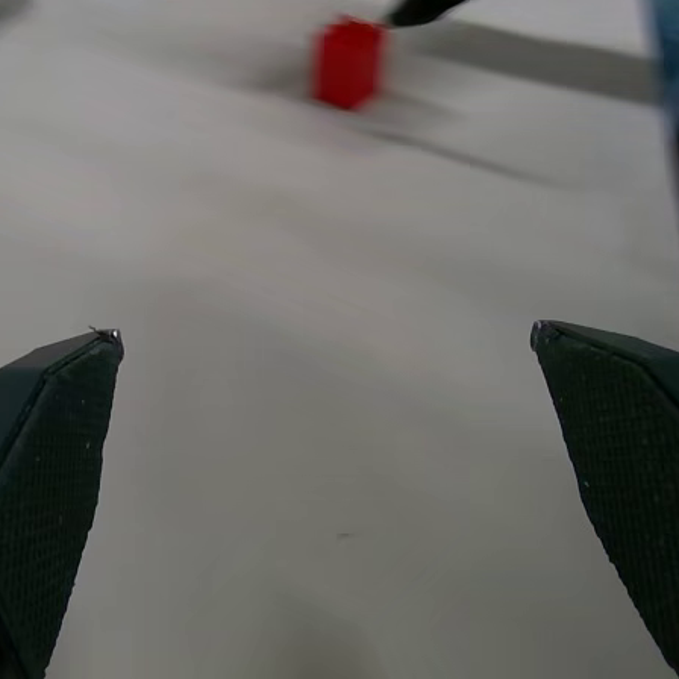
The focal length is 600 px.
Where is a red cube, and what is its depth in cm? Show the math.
Location: (347, 59)
Opposite edges: (313, 58), (380, 67)
Size in pixels = √((380 − 313)² + (67 − 58)²) = 68 px
Actual size ≈ 3.6 cm
Depth = focal length × actual size / size in pixels = 600 × 3.6 / 68 = 31.8 cm
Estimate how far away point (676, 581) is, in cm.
6.7
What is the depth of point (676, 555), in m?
0.067
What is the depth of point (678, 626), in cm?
6.7
